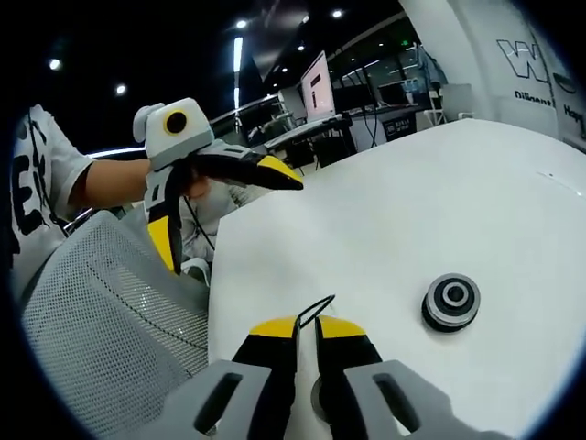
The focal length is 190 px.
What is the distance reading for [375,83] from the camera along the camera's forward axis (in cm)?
297.6

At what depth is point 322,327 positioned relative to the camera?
9.1 centimetres

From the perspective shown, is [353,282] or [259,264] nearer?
[353,282]

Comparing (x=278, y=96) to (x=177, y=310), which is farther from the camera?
(x=278, y=96)

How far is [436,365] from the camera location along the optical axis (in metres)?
0.074

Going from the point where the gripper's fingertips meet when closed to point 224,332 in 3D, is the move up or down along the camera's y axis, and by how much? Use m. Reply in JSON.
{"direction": "down", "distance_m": 0.042}

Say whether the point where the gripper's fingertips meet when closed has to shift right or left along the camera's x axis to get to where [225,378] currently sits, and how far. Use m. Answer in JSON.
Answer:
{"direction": "left", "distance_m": 0.030}

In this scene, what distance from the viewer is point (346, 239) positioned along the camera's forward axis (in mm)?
216

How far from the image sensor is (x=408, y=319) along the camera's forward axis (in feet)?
0.365

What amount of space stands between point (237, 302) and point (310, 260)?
0.093 metres

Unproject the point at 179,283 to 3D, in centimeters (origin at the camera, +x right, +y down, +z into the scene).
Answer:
(-15.3, 7.3, 20.2)

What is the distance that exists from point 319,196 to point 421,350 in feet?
0.960

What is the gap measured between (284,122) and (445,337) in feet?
14.251

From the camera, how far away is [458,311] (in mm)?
82

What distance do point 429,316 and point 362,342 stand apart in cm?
6.0

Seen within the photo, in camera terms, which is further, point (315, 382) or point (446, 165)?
point (446, 165)

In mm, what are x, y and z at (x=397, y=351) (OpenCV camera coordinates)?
(63, 82, 96)

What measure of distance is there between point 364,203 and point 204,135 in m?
0.227

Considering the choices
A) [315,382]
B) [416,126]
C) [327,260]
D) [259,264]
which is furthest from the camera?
[416,126]

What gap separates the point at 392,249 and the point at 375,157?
1.090 feet

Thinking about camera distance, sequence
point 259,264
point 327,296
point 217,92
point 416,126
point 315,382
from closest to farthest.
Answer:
point 315,382 → point 327,296 → point 259,264 → point 416,126 → point 217,92

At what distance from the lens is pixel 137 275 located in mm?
151

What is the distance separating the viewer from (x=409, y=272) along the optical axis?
14.4 cm

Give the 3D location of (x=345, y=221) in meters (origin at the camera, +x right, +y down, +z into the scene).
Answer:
(0.057, -0.006, 0.248)

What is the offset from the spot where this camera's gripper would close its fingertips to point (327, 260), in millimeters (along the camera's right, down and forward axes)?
(23, -25, 74)

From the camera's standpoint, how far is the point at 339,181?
1.222ft

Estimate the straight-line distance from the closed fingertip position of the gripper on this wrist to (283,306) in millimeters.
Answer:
48
